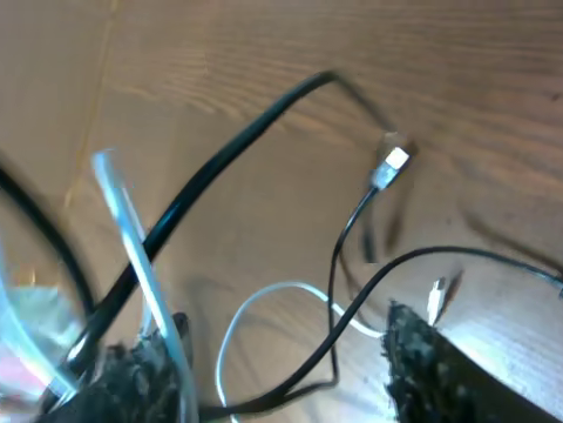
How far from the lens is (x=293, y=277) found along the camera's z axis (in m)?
0.364

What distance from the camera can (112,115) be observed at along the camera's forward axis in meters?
0.711

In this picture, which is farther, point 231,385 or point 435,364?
point 231,385

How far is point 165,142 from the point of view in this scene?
559 millimetres

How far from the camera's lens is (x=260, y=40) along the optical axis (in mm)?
430

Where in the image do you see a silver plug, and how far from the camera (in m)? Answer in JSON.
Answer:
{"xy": [391, 166], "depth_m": 0.299}

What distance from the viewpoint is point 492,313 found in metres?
0.245

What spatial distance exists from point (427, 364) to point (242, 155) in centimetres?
37.9

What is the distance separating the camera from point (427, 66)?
290mm

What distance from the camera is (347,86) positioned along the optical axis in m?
0.340

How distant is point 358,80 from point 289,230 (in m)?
0.152

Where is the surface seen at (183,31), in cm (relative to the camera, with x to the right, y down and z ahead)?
(-14.4, -26.4, 55.3)

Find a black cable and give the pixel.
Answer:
[360,296]

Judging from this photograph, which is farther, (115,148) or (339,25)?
(115,148)

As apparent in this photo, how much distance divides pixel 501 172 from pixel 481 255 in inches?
2.21

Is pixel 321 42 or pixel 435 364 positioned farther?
pixel 321 42

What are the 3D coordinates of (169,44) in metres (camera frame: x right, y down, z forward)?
(-0.172, -0.256, 0.578)

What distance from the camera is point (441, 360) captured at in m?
0.071

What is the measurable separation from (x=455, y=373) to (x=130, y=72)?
727 millimetres
